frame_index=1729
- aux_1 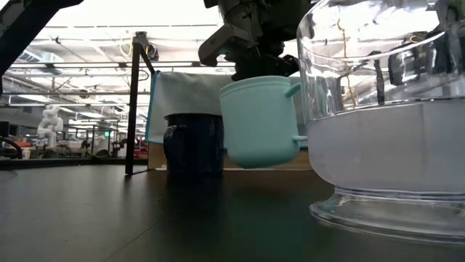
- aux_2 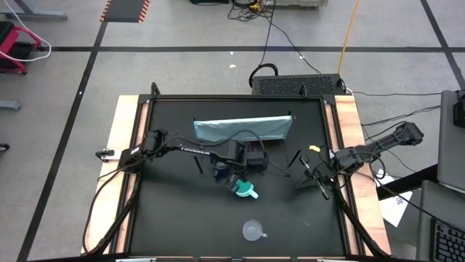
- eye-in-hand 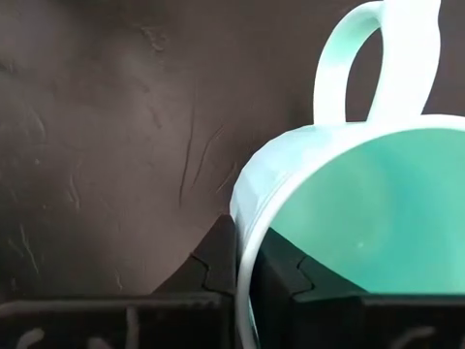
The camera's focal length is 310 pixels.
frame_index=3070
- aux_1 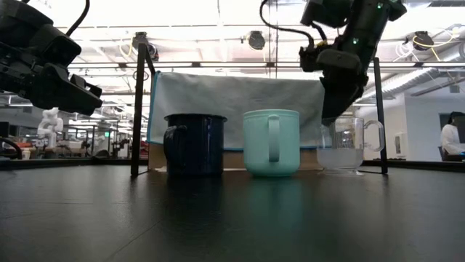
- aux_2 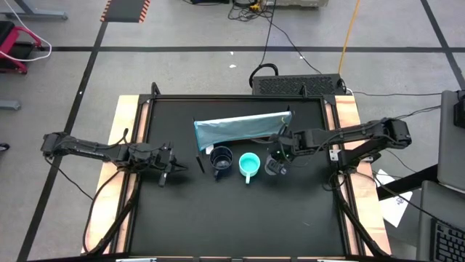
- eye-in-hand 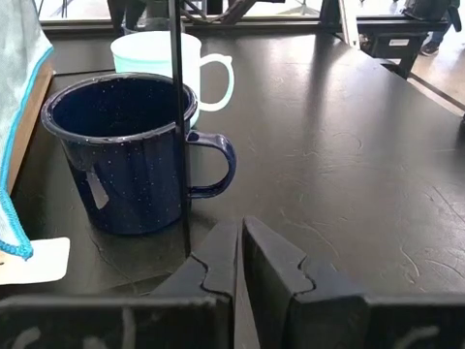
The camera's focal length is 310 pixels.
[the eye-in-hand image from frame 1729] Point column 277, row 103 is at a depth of 18.5 cm.
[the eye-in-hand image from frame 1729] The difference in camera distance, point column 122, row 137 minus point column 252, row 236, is 11.4 cm.
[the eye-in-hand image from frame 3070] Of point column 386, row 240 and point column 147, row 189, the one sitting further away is point column 386, row 240.
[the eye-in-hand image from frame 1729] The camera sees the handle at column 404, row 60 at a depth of 8.5 cm.
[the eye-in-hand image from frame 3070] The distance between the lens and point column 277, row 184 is 28.9 cm.
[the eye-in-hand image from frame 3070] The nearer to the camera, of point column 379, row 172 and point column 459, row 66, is point column 379, row 172.
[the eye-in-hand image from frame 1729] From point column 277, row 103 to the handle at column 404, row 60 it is 10.3 cm.
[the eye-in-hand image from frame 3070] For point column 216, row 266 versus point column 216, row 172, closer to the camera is point column 216, row 266.
